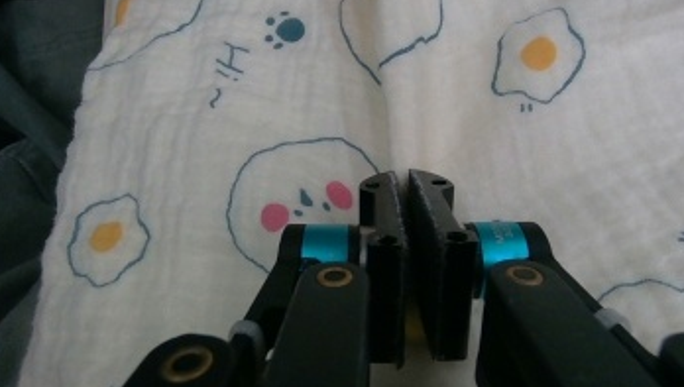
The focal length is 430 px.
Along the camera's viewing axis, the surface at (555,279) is 6.3cm out.
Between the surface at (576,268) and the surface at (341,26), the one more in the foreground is the surface at (576,268).
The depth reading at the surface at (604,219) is 10.6cm.
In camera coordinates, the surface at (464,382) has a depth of 8.3cm.
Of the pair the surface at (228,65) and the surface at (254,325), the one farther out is the surface at (228,65).
